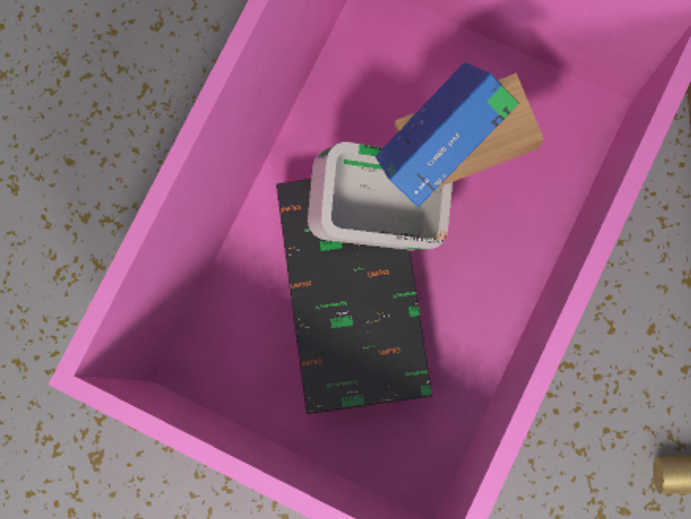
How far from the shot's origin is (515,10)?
645 millimetres

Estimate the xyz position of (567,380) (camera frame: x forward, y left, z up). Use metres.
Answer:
(0.667, -0.167, -0.092)

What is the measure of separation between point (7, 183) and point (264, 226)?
0.693ft

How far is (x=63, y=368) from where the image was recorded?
20.47 inches

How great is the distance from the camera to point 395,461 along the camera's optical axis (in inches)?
26.09

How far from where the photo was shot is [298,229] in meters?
0.658

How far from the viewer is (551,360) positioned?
503 millimetres

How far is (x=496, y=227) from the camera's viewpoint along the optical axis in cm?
68.5

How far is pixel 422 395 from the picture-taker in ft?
2.079

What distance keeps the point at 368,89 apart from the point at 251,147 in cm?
11.6

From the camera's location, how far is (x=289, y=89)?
0.678 meters

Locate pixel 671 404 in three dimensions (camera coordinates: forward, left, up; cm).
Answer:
(65.9, -24.4, -10.9)

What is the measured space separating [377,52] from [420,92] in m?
0.047
